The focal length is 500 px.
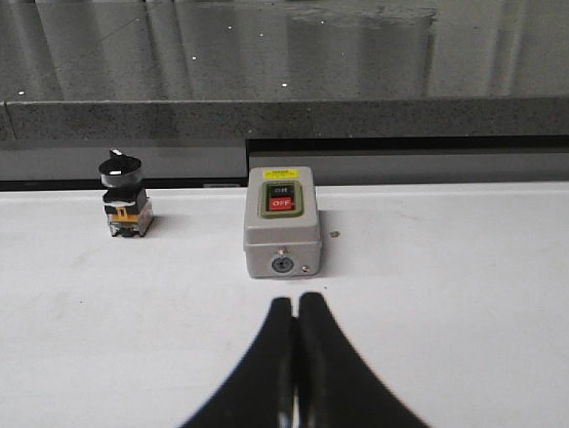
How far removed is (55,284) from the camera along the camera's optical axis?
39.9cm

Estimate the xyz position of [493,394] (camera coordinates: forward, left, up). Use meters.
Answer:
(0.300, -0.123, -0.105)

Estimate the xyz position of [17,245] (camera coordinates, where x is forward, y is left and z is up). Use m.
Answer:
(0.445, 0.229, -0.027)

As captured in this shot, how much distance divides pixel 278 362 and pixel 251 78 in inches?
18.91

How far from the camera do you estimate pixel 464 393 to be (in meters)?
0.30

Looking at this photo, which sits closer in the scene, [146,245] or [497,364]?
[497,364]

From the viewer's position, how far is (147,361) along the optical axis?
0.33m

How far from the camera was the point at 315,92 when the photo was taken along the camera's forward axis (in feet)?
1.60

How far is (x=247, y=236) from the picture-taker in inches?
14.80

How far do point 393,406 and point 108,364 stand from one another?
29.5 centimetres

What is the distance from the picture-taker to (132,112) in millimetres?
478

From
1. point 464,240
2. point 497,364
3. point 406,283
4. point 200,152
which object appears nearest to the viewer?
point 497,364

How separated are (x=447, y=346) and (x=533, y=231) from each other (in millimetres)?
172

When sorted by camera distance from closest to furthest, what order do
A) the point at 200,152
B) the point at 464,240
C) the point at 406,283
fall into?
1. the point at 406,283
2. the point at 464,240
3. the point at 200,152

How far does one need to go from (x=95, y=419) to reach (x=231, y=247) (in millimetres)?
175

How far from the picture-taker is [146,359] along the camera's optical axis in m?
0.33

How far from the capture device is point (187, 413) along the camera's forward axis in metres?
0.30

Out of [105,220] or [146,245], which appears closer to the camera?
[146,245]

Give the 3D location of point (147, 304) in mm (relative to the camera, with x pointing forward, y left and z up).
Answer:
(377, 101, -66)

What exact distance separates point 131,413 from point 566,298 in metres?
0.30

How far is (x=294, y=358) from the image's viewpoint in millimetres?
86

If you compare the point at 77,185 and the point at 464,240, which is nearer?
the point at 464,240

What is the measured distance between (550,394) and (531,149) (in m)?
0.29
